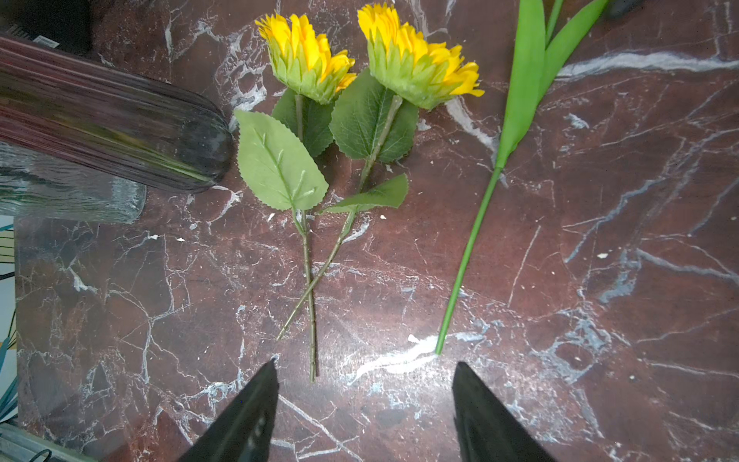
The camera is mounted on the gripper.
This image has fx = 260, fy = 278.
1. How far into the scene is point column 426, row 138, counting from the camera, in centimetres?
Maybe 22.1 cm.
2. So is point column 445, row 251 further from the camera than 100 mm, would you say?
Yes
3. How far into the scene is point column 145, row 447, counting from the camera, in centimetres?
Around 35.0 cm.
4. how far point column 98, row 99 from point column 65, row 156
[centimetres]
About 4.9 cm apart.
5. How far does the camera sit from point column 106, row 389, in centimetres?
38.4 cm, roughly.
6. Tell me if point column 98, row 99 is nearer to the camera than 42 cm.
Yes
